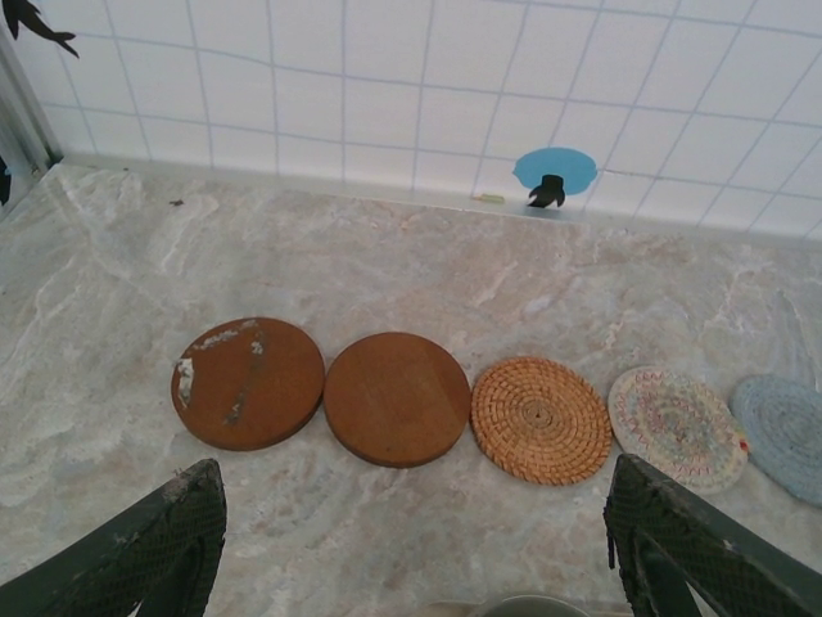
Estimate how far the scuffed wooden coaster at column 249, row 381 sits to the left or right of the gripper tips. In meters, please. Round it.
Left: 0.12 m
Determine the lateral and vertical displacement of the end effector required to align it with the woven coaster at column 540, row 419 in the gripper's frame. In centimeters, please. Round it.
Right: 10 cm / down: 17 cm
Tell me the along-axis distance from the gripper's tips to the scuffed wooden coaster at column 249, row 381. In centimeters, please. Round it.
Approx. 23 cm
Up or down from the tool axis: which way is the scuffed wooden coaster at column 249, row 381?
Down
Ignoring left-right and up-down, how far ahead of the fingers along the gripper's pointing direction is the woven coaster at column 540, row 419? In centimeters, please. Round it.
Approx. 23 cm
